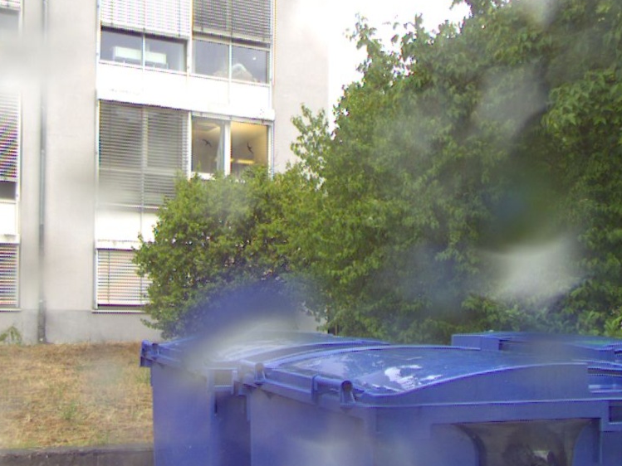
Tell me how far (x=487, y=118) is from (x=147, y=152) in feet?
35.8

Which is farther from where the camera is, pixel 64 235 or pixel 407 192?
pixel 64 235

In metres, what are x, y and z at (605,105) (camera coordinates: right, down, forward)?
(2.27, -0.94, 6.95)

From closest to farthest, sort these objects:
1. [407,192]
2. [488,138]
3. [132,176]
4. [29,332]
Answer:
[488,138] < [407,192] < [29,332] < [132,176]

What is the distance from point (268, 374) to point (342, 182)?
6.43m

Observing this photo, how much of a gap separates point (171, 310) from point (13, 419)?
26.4ft

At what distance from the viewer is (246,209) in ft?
43.3

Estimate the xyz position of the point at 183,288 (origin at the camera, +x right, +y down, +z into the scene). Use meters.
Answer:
(-2.09, 0.86, 13.30)

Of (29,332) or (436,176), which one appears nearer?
(436,176)

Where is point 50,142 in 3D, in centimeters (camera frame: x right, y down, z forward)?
(-546, -186, 1676)

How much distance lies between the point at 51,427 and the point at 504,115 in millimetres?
5285

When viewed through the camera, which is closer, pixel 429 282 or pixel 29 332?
pixel 429 282

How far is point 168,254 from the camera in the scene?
13516 millimetres

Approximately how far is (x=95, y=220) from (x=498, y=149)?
11.0m

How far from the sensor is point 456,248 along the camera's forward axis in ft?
27.4

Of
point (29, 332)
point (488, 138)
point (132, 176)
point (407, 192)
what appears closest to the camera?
point (488, 138)

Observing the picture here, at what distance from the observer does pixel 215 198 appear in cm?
1385

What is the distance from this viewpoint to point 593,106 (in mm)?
6943

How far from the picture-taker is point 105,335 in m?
14.1

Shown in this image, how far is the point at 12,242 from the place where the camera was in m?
16.1

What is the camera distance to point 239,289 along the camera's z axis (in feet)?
44.3

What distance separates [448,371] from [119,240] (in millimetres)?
15554

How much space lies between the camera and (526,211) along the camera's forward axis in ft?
27.4
